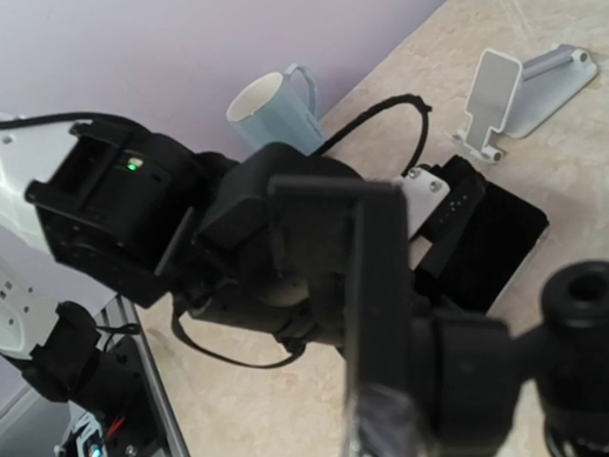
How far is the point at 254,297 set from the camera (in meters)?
0.312

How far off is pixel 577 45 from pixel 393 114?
22.4 cm

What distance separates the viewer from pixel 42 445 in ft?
2.215

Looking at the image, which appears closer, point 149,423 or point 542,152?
point 542,152

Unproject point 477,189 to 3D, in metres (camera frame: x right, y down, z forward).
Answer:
(0.106, -0.024, 0.359)

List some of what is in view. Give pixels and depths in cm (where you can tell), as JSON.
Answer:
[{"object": "knob", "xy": [601, 330]}, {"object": "pale blue mug", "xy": [272, 107], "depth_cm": 65.0}]

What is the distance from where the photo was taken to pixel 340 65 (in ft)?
2.733

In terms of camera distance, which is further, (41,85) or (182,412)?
(41,85)

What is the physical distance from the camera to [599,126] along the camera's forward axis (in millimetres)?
482

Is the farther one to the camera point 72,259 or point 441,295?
point 441,295

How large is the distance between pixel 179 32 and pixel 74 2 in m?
0.135

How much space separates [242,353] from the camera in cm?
57.7

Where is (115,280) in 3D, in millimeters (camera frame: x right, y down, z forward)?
(-98, 27, 305)

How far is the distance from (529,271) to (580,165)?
0.110m

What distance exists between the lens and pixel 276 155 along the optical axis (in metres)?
0.264

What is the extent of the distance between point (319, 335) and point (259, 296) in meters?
0.069

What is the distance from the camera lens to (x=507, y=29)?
2.198ft

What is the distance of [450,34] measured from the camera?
2.434ft
